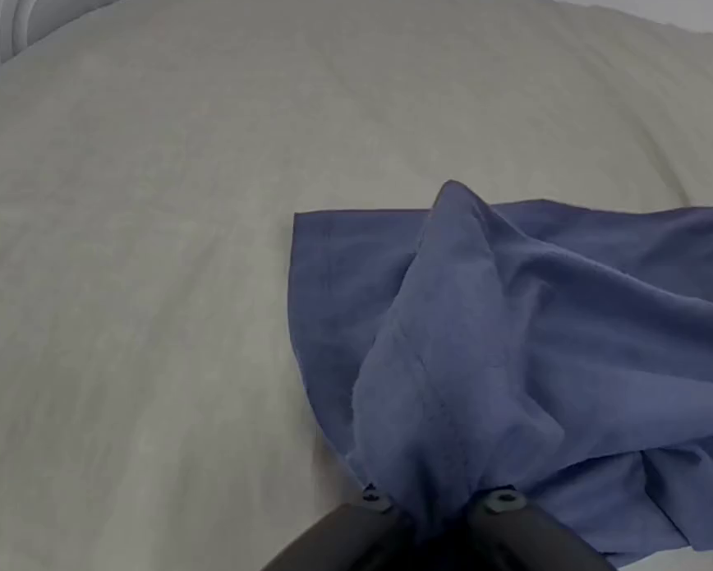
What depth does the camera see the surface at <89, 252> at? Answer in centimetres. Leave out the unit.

25.3

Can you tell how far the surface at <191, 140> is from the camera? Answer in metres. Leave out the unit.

0.331

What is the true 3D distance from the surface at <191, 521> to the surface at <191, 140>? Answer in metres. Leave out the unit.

0.268

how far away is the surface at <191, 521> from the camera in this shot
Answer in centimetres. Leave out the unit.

15.6

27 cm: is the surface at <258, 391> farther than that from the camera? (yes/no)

No.

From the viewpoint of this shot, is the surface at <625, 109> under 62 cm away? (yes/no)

Yes.

